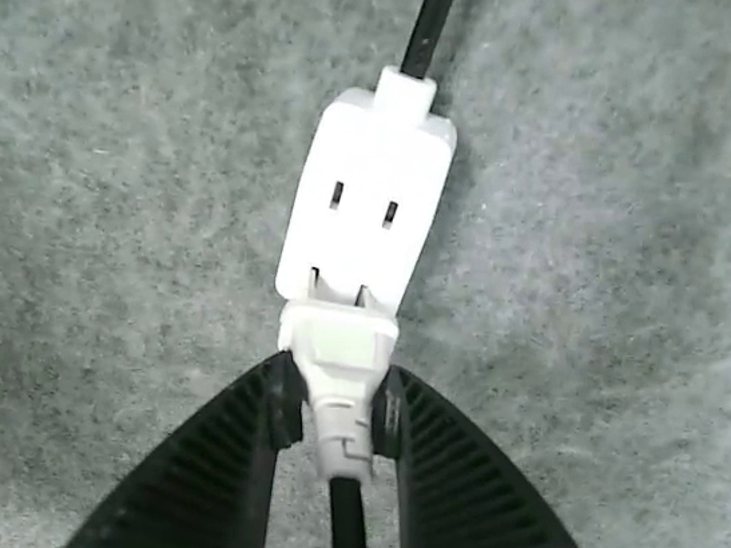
- Along the viewing direction, how far away is pixel (537, 14), in cm? No need to be exact.
- 12 centimetres
- Camera distance of the grey bench at (628, 163), in cm? No need to be exact.
- 13 centimetres
- Please tell me whether the white two-prong plug at (337, 356) or pixel (443, 282) is farther from the camera.
- pixel (443, 282)
- I'm trying to figure out how much farther back pixel (472, 380) is than pixel (15, 35). Any idea, in cm? No need to be exact.
- 3 centimetres
- What's the depth to the white outlet socket at (368, 190), in cm? No need to be exact.
- 13 centimetres
- What's the distance to pixel (293, 338) from the camera position, in cm? No need to be exact.
- 13 centimetres
- Pixel (291, 58) is how far from the camera, in cm? No need to be exact.
- 13 centimetres
- Let me check the distance from the white outlet socket at (368, 190) to the grey bench at (628, 163). Report lengths in cm. No need to be exact.
- 6 centimetres
